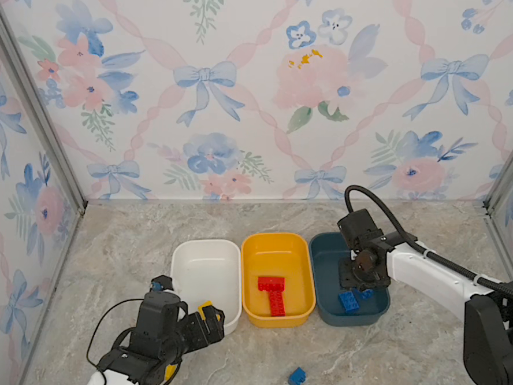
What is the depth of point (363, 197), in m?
1.262
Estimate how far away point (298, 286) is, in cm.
104.9
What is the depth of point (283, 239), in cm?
106.6
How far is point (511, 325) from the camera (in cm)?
59.0
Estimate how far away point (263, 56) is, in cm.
94.5
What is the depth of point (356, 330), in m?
0.983
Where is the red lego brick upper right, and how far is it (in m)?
(265, 283), 1.022 m
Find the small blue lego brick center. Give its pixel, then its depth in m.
(298, 376), 0.890 m
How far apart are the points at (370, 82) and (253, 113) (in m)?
0.281
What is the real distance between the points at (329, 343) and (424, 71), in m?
0.647
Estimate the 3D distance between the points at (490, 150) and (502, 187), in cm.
12.7
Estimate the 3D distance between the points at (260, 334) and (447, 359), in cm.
40.9
